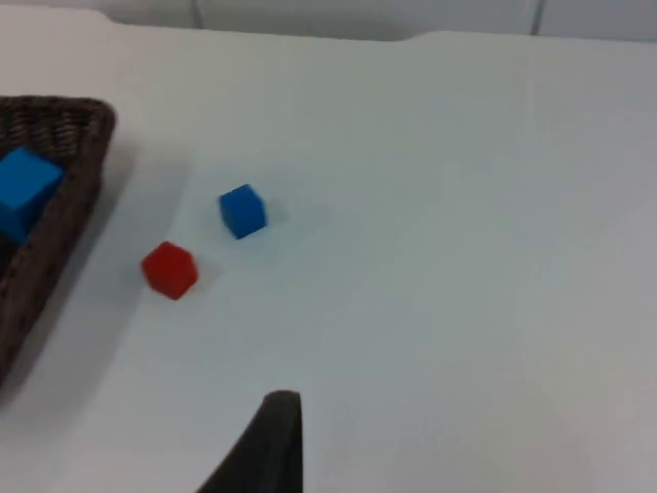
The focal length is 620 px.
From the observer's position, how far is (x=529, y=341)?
1.479 ft

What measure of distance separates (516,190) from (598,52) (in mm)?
247

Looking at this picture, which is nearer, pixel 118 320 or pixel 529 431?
pixel 529 431

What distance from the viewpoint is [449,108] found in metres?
0.634

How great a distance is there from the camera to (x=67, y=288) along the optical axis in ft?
1.655

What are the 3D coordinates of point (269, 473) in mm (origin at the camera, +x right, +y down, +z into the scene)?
(-8, 28, 85)

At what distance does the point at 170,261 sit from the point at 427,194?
230mm

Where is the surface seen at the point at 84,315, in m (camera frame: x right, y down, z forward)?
(-0.187, 0.040, 0.486)

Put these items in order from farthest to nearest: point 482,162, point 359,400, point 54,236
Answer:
point 482,162
point 54,236
point 359,400

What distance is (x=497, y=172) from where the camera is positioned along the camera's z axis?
0.570 metres

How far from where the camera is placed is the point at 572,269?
49.2cm

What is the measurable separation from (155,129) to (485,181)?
12.91 inches

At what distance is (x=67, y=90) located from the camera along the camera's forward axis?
2.239ft

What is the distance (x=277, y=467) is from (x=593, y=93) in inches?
25.57

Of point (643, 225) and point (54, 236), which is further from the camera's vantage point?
point (643, 225)

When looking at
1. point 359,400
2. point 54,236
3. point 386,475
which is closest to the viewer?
point 386,475

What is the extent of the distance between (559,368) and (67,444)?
0.336 metres

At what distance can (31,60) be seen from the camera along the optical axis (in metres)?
0.726

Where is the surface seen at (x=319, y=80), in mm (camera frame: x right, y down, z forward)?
(-8, -198, 677)

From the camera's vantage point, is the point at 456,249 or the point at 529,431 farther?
the point at 456,249

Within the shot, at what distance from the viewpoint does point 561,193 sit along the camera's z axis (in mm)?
548

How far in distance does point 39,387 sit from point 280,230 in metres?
0.219

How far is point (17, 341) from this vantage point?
0.450m
